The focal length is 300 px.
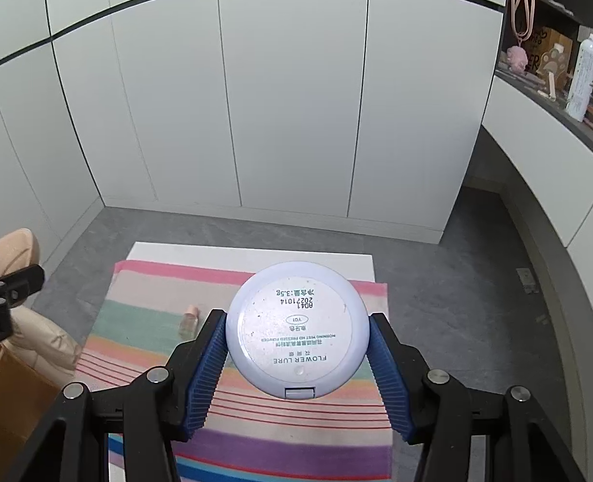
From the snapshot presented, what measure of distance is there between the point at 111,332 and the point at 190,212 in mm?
1014

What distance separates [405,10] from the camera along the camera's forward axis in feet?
2.143

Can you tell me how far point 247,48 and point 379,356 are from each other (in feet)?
3.338

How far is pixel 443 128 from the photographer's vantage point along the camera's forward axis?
90.2 centimetres

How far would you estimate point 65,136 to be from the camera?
3.594ft

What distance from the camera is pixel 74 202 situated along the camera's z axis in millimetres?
1259

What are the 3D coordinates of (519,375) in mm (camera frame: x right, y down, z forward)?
(828, 499, 794)

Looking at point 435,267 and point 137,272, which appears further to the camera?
point 435,267

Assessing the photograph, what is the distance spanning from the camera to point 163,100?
1006mm

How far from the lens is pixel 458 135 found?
90.5 centimetres

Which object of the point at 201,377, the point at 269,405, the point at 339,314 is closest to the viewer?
the point at 201,377

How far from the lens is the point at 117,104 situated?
103.4 centimetres

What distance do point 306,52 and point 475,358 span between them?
1.191 meters

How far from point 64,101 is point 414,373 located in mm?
1683

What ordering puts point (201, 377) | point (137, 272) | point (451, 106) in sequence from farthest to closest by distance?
1. point (451, 106)
2. point (137, 272)
3. point (201, 377)

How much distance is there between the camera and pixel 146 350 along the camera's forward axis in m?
0.458

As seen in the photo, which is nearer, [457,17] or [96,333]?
[96,333]

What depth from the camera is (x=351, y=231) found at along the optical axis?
132.0 cm

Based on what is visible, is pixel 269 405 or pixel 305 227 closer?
pixel 269 405

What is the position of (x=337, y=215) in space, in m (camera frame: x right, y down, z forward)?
(0.178, -0.109, 1.274)

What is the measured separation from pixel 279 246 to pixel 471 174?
4.088 ft

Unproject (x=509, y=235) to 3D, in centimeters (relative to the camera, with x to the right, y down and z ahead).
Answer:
(114.6, -3.1, 131.4)

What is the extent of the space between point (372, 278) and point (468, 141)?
71.9cm
